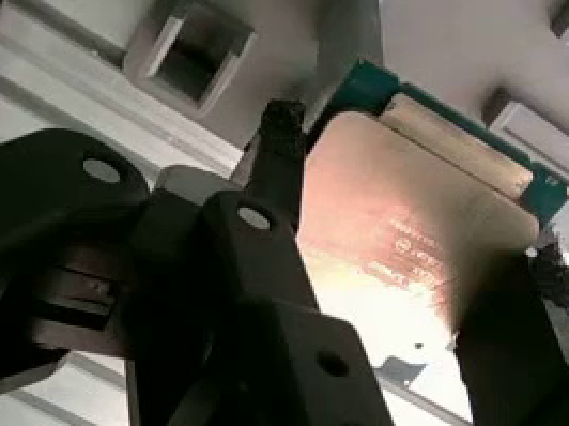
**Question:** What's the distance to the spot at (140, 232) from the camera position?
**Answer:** About 10.7 centimeters from the camera.

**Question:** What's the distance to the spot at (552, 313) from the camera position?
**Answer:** About 13.4 centimeters from the camera.

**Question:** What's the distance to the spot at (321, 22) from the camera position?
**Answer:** About 35.9 centimeters from the camera.

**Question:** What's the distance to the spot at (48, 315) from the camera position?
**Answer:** About 10.5 centimeters from the camera.

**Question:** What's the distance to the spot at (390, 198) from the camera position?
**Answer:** About 14.3 centimeters from the camera.

